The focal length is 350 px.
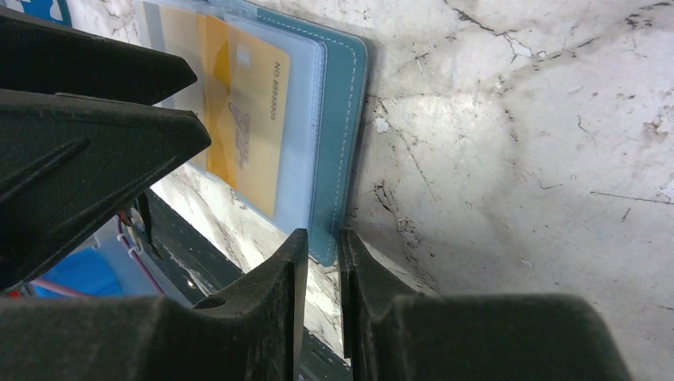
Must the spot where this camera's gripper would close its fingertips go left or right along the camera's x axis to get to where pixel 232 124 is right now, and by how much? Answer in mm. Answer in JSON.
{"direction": "left", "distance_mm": 45}

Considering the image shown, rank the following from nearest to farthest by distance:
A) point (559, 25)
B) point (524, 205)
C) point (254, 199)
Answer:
point (559, 25) < point (524, 205) < point (254, 199)

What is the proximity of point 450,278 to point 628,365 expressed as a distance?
55 millimetres

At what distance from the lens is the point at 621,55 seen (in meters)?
0.075

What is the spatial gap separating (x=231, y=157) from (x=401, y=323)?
0.526 feet

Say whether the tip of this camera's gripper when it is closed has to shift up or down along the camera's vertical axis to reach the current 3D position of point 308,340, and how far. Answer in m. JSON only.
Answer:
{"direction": "down", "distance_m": 0.081}

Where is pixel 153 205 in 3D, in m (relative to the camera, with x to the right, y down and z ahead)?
(-0.191, 0.013, 0.352)

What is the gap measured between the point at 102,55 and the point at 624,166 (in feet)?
0.611

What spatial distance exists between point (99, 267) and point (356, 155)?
763 mm

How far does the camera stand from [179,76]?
0.161 m

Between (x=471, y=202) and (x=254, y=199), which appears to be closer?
(x=471, y=202)

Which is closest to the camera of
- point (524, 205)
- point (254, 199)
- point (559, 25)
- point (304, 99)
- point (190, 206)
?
point (559, 25)

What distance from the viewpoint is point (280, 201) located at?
162mm

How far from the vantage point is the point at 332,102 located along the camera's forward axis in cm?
12.5

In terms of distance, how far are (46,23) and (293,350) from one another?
0.156 metres

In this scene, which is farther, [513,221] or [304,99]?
[304,99]

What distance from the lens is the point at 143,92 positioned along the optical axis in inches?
6.22

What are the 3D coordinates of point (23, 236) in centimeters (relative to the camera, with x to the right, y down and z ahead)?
(-10.2, 1.4, 11.0)

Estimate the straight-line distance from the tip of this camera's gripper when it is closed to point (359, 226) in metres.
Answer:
0.016

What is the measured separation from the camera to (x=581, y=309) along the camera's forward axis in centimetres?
3.3

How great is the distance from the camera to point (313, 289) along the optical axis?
7.87 inches

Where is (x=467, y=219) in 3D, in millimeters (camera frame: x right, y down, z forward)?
(43, 9, 116)

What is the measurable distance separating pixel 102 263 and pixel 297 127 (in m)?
0.755

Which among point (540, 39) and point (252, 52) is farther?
point (252, 52)

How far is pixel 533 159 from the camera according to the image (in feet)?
0.312

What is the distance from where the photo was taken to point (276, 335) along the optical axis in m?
0.068

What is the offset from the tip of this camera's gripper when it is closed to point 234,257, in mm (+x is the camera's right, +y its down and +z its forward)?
(-73, 31, 111)
